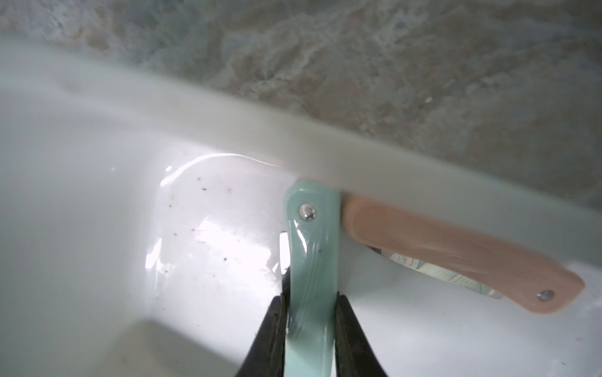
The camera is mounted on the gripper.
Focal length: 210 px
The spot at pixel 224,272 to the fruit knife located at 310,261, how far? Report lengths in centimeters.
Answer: around 4.2 centimeters
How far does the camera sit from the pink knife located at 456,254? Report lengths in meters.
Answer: around 0.090 meters
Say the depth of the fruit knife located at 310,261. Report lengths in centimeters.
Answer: around 8.6 centimeters
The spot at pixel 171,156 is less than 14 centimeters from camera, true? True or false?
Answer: true
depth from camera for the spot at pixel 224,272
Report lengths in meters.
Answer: around 0.098 meters
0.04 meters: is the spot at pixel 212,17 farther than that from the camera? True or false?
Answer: true
